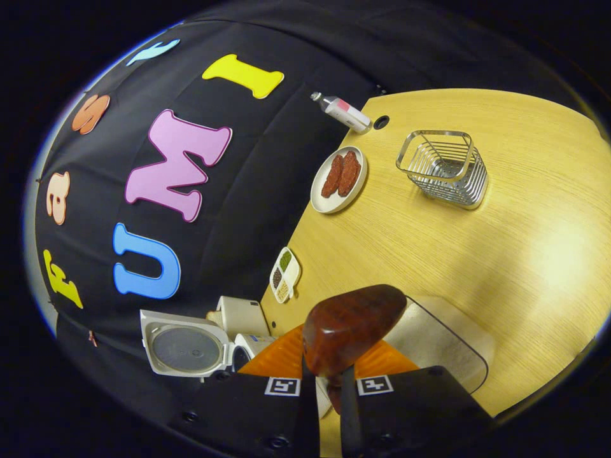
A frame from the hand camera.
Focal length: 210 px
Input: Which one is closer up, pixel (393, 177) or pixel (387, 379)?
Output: It's pixel (387, 379).
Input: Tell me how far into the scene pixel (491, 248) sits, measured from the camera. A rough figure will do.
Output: Its depth is about 17 cm.
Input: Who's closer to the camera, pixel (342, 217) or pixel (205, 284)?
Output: Pixel (342, 217) is in front.
